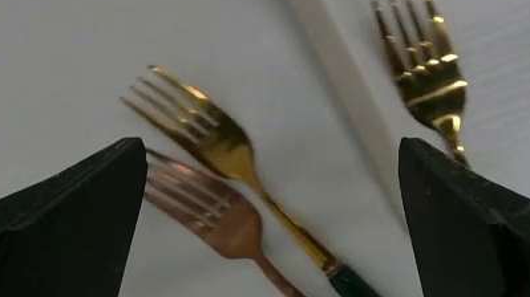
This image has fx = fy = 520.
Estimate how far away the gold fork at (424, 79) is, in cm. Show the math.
Physical span ~ 2.4 cm
Endpoints: (397, 89), (459, 68)
Span in the image = sqrt((459 - 397)**2 + (89 - 68)**2) = 65 px
Depth = focal length * physical span / span in the image = 520 * 2.4 / 65 = 19.2 cm
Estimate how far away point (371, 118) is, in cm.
20.1
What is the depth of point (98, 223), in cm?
11.6
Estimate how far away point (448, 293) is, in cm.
10.4
